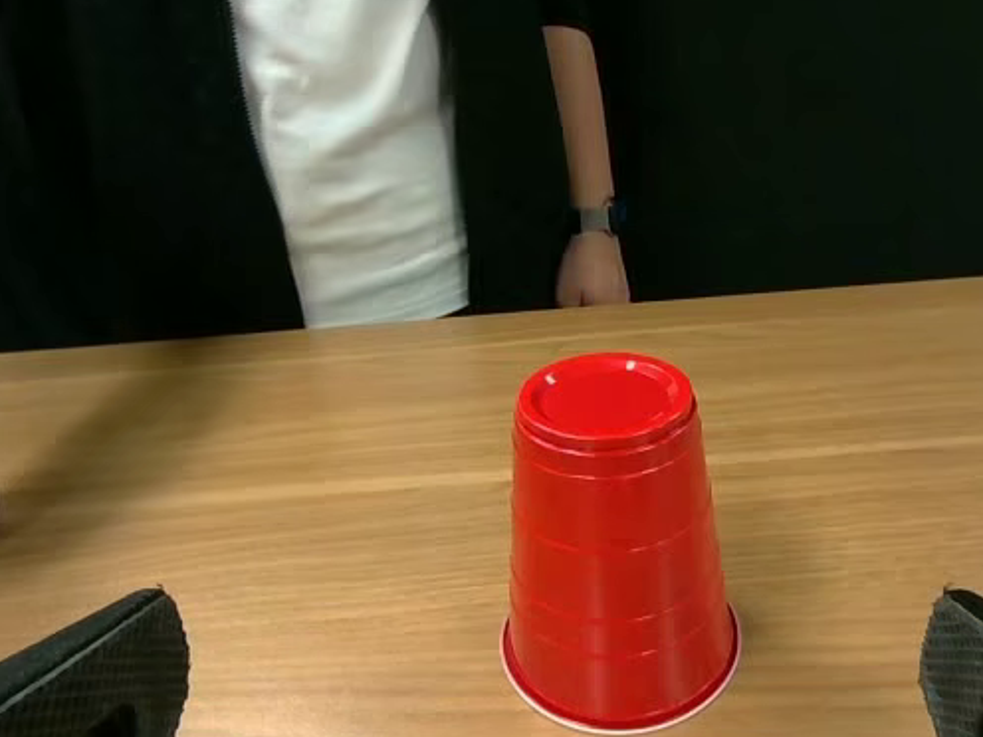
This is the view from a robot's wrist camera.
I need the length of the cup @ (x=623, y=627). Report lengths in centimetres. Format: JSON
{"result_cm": 13.6}
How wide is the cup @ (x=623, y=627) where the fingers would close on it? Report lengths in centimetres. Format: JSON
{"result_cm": 7.3}
